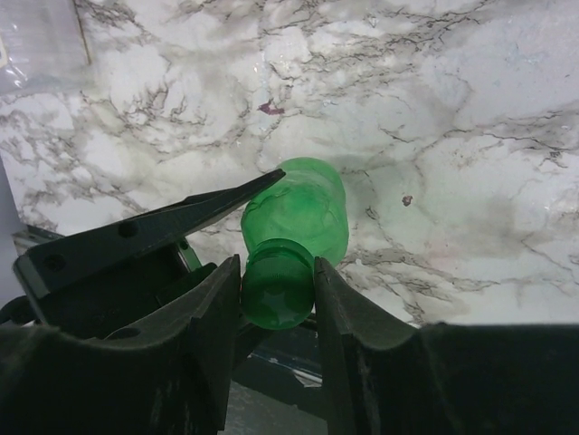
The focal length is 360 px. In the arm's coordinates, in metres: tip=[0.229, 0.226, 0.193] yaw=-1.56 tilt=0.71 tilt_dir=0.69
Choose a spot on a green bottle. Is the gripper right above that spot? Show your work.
Green bottle: pixel (294, 222)
Spot straight below the gripper: (313, 239)
Error right in the image ≈ -0.011 m
Error up in the image ≈ 0.007 m
Image right, in the arm's axes = (cos(yaw), sin(yaw)) = (cos(-1.56), sin(-1.56)) = (0.011, -1.000)
Image up, in the arm's axes = (-sin(yaw), cos(yaw)) = (1.000, 0.011)
Move = error right × image right + error up × image up = -0.011 × (0.011, -1.000) + 0.007 × (1.000, 0.011) = (0.007, 0.011) m
Target = tip + move = (0.229, 0.226) + (0.007, 0.011) = (0.236, 0.237) m
Distance to move = √(0.007² + 0.011²) = 0.013 m
Lined up (within 0.02 m)? 0.013 < 0.02, so yes
